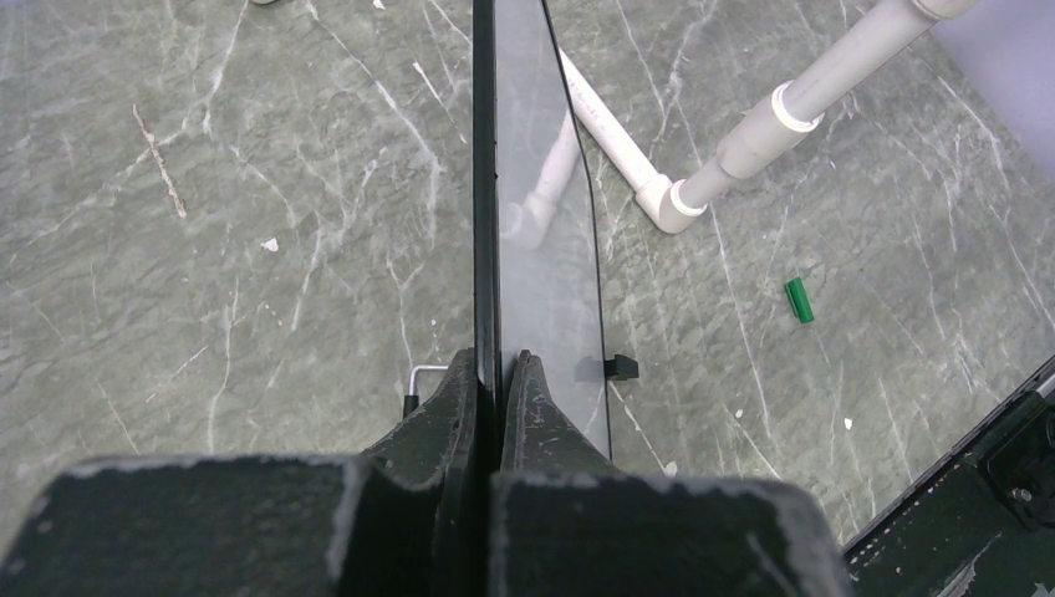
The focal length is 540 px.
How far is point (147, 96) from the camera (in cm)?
41.9
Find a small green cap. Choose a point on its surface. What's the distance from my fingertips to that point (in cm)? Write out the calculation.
Where the fingertips would meet: at (504, 365), depth ≈ 14.9 cm
Small green cap: at (796, 291), depth ≈ 48.6 cm
Forward = object depth − fingertip depth = 48.6 − 14.9 = 33.7 cm
Right of the fingertips ≈ 25.2 cm
Down from the fingertips ≈ -2.7 cm
Straight-line distance = √(forward² + right² + down²) = √(33.7² + 25.2² + (-2.7)²) = 42.2 cm
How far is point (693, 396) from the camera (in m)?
0.444
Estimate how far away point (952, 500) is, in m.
0.465
